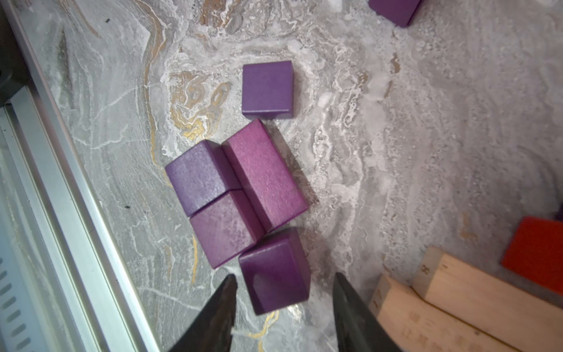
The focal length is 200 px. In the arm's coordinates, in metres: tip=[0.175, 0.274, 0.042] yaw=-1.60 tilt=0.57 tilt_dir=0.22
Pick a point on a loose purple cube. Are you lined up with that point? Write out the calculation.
Loose purple cube: at (274, 271)
Where the gripper would land: (283, 282)
Error right in the picture: about -0.005 m
Error up in the picture: about 0.005 m
Picture right, in the arm's axes = (cos(yaw), sin(yaw)) = (cos(-1.60), sin(-1.60)) = (-0.029, -1.000)
Picture up, in the arm's axes = (-sin(yaw), cos(yaw)) = (1.000, -0.029)
Move = error right * picture right + error up * picture up = -0.005 * (-0.029, -1.000) + 0.005 * (1.000, -0.029) = (0.005, 0.005) m
Target = tip + move = (0.175, 0.274) + (0.005, 0.005) = (0.180, 0.279) m
Length of the move = sqrt(0.005^2 + 0.005^2) = 0.007 m
Lined up (within 0.02 m)? 0.007 < 0.02, so yes
